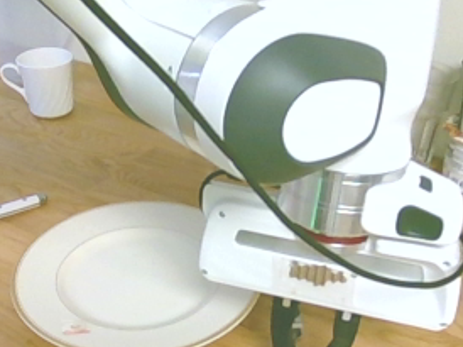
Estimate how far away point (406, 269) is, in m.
0.479
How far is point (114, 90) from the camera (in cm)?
43.9
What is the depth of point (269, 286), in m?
0.522
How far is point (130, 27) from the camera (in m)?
0.406
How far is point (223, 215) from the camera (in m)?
0.505
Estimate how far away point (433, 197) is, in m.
0.452
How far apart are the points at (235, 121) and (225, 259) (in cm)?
19.1
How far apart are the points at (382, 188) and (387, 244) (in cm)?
4.3
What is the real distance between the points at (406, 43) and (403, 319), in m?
0.203
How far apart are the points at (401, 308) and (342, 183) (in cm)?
11.8
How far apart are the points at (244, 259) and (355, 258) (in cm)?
8.5
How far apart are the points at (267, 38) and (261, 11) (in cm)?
3.0
